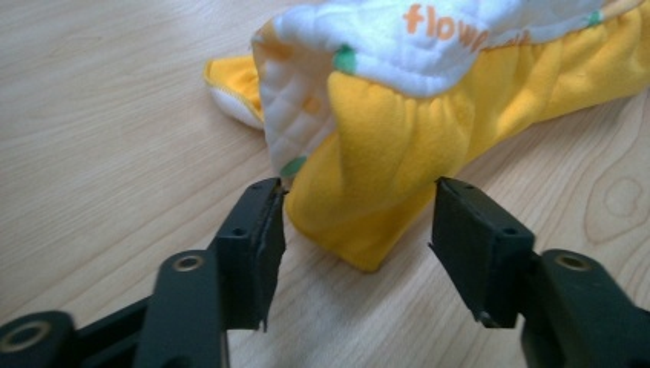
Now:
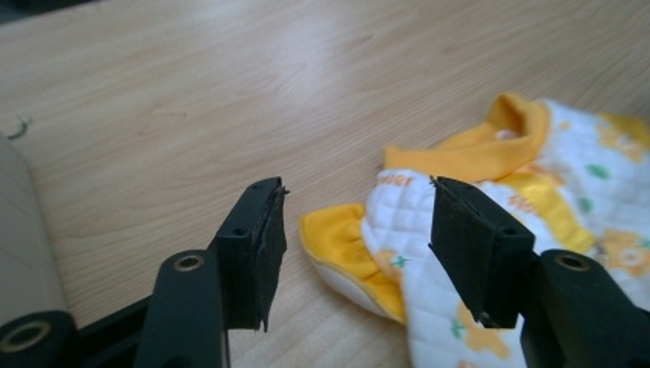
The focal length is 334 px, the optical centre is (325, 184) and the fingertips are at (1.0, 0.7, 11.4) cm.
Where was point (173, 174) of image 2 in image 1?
[82, 87]
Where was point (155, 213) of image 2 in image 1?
[58, 120]
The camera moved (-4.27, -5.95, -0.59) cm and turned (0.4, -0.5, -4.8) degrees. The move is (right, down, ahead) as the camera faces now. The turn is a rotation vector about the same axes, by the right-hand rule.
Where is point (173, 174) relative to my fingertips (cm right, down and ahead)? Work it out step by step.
Match in image 1: (82, 87)
Lens distortion: small
Without the rotation = (82, 87) rotated by (-0.4, 0.5, 4.8) degrees = (96, 70)
Disparity in y = 70 − 174 = -104 px
Pixels from centre = 70 − 184 = -114 px
Depth = (focal length × move down − pixels from centre × move ahead) / disparity = (334 × (-5.95) − (-114) × (-0.59)) / (-104) = (-1987.3 − 67.26) / (-104) = -2054.56 / (-104) = 19.8 cm
Right of the camera = (x − centre x) × depth / focal length = (173 − 325) × 19.8 / 334 = -9.0 cm
Down from the camera = (y − centre y) × depth / focal length = (174 − 184) × 19.8 / 334 = -0.6 cm
Offset = (right, down, depth) − fingertips = (-9.0, -0.6, 19.8) − (1.0, 0.7, 11.4) = (-10.0, -1.3, 8.4) cm
Is that point where the fingertips would close? no
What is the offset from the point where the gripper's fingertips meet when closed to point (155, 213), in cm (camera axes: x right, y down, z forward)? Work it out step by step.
Match in image 1: (58, 120)
Lens distortion: small
Without the rotation = (58, 120) rotated by (-0.4, 0.5, 4.8) degrees = (69, 101)
Disparity in y = 101 − 213 = -112 px
Pixels from centre = 101 − 184 = -83 px
Depth = (focal length × move down − pixels from centre × move ahead) / disparity = (334 × (-5.95) − (-83) × (-0.59)) / (-112) = (-1987.3 − 48.97) / (-112) = -2036.27 / (-112) = 18.2 cm
Right of the camera = (x − centre x) × depth / focal length = (155 − 325) × 18.2 / 334 = -9.3 cm
Down from the camera = (y − centre y) × depth / focal length = (213 − 184) × 18.2 / 334 = 1.6 cm
Offset = (right, down, depth) − fingertips = (-9.3, 1.6, 18.2) − (1.0, 0.7, 11.4) = (-10.3, 0.9, 6.8) cm
Is that point where the fingertips would close? no
